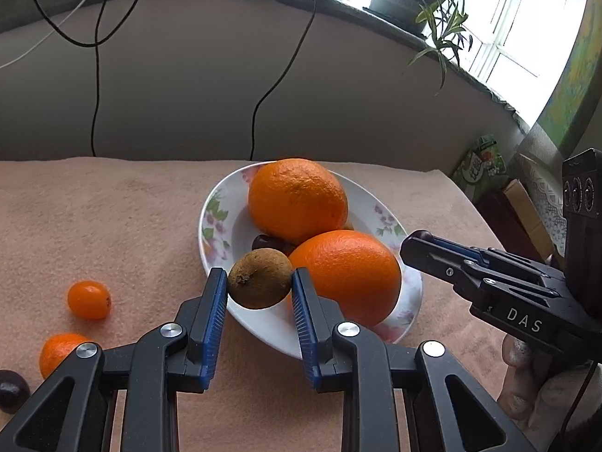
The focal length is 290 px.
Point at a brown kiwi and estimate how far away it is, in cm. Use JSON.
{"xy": [258, 282], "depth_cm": 11.2}
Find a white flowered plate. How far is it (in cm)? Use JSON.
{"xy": [227, 232], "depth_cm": 19.8}
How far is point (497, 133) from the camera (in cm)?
67.3
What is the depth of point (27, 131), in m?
0.306
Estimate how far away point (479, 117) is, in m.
0.590
